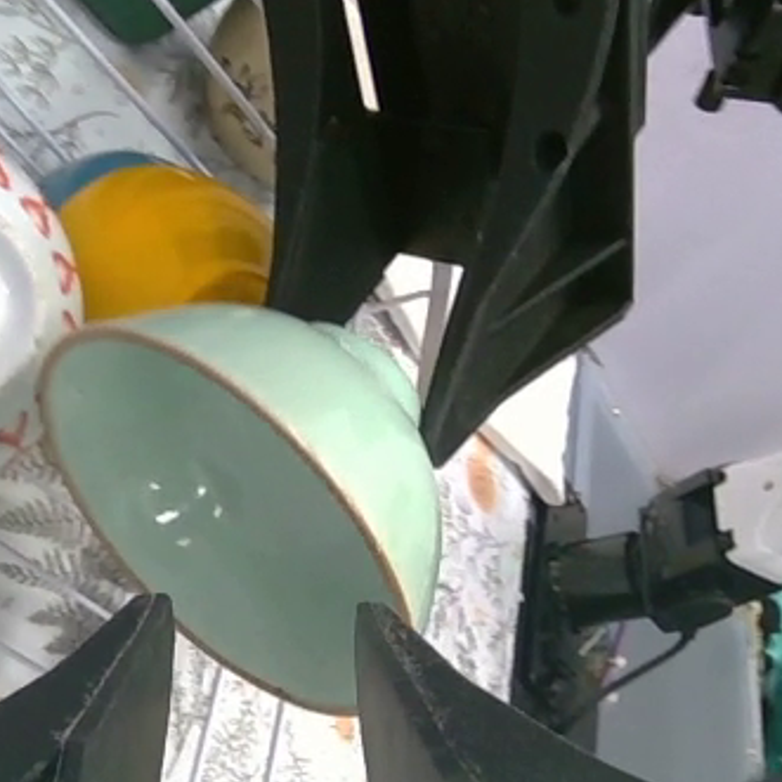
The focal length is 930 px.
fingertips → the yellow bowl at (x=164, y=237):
19cm
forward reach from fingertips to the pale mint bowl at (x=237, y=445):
8cm
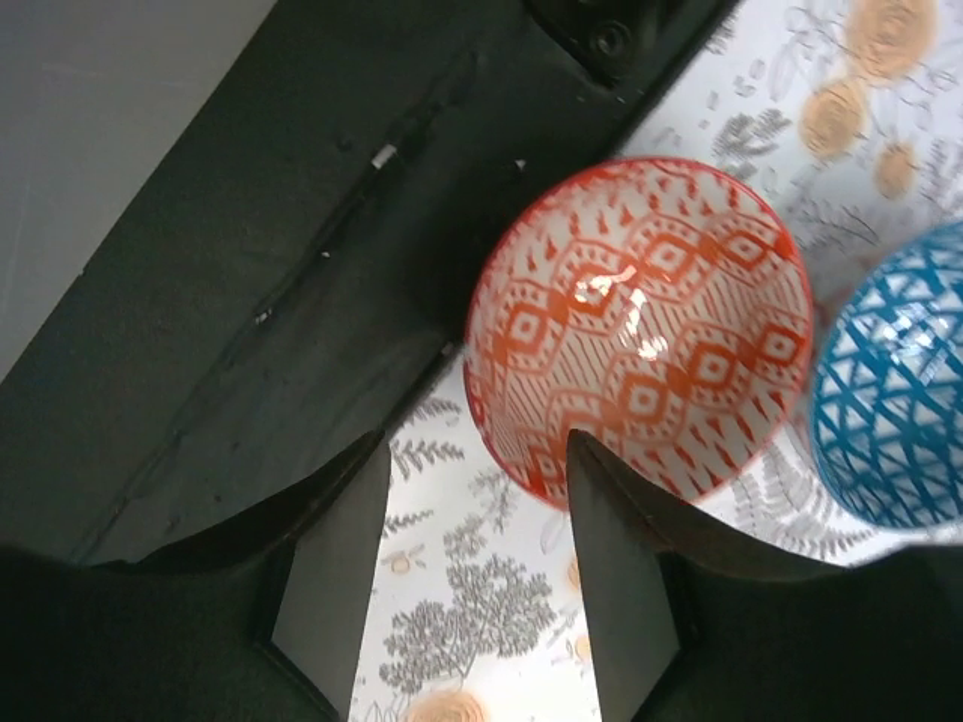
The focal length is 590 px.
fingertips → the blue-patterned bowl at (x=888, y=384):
21cm
